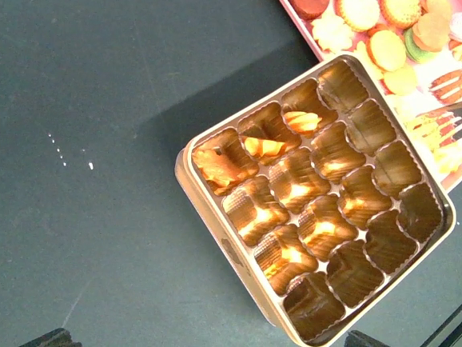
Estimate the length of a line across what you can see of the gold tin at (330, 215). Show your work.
Physical size ≈ 17.8 cm
Edges: (259, 101), (381, 297)
Size in pixels = √((381 − 259)² + (297 − 101)²) = 231 px
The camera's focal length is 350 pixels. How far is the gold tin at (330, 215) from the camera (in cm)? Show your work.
Distance from the camera = focal length × physical size / size in pixels = 350 × 17.8 / 231 = 27.0 cm
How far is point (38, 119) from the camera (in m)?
0.280
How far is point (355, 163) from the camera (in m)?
0.301
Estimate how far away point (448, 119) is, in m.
0.339
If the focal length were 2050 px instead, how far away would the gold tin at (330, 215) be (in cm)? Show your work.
Distance from the camera = focal length × physical size / size in pixels = 2050 × 17.8 / 231 = 158.0 cm
